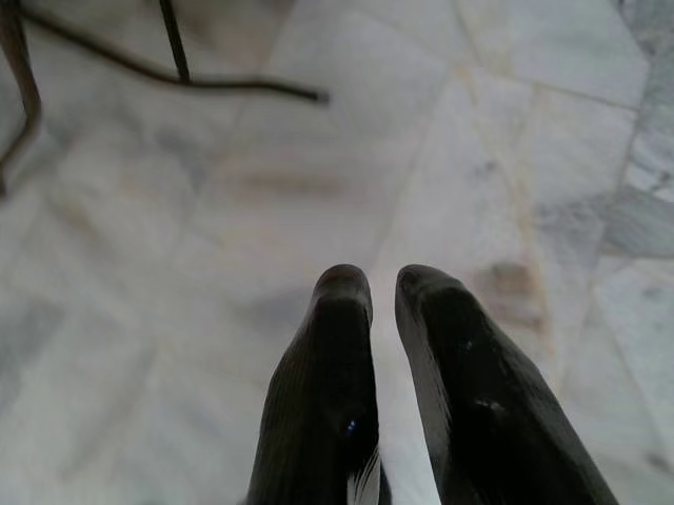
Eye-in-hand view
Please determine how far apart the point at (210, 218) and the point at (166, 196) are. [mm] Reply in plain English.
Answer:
Approximately 98 millimetres.
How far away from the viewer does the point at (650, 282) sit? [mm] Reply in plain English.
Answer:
667 millimetres or so.
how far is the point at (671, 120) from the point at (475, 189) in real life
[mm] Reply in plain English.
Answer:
Best guess: 370 millimetres.
